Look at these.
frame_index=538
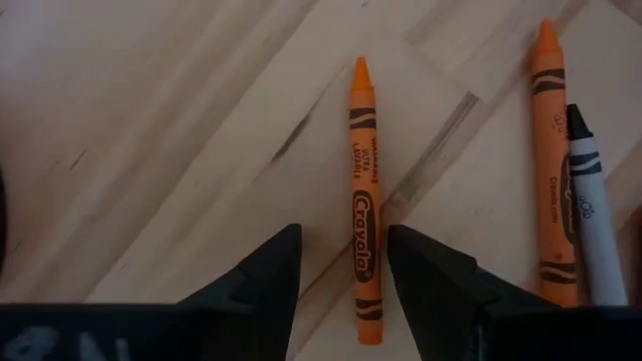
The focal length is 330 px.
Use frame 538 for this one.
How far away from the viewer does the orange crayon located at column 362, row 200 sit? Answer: Along the camera's viewing axis, the orange crayon located at column 362, row 200 is 3.9 inches out.
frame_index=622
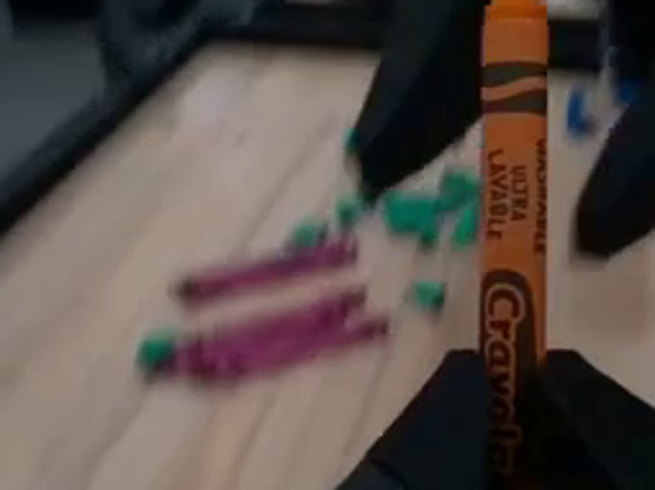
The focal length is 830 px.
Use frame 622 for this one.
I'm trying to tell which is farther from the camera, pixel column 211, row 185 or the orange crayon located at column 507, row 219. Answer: For pixel column 211, row 185 versus the orange crayon located at column 507, row 219, the deeper object is pixel column 211, row 185.
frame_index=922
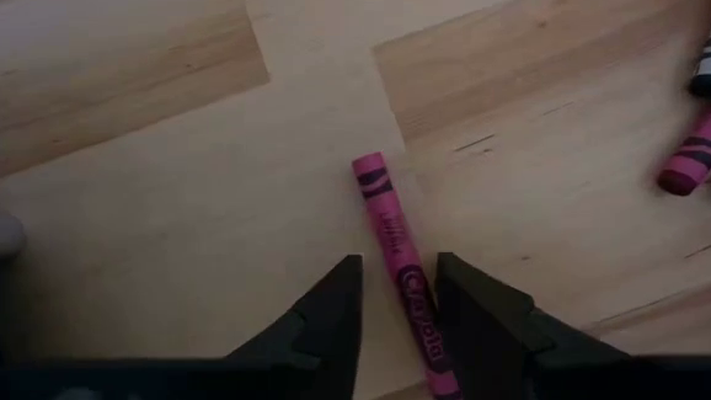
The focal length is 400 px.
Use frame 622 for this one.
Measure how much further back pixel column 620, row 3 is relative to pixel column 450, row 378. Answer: Pixel column 620, row 3 is farther from the camera than pixel column 450, row 378 by 3.5 inches.
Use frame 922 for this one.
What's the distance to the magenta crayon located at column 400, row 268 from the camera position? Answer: Along the camera's viewing axis, the magenta crayon located at column 400, row 268 is 4.0 inches out.
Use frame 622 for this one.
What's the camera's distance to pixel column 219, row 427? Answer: Measured from the camera, pixel column 219, row 427 is 14.0 inches away.
